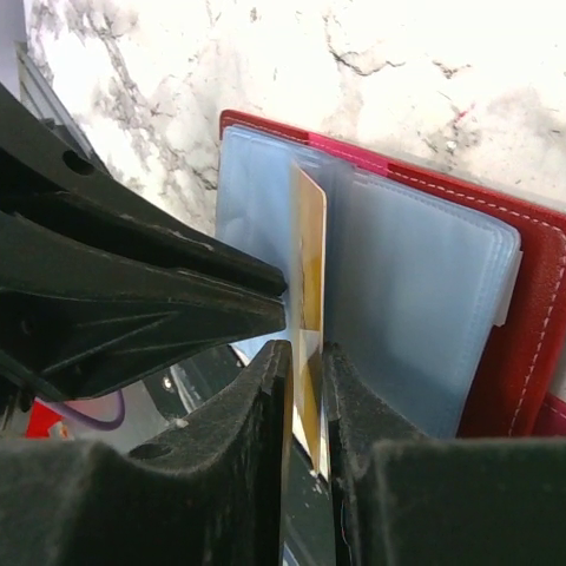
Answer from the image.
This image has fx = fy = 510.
Operator: How far back from the lens is the gold credit card at x=309, y=203?
a) 0.249 meters
b) 0.152 meters
Robot: b) 0.152 meters
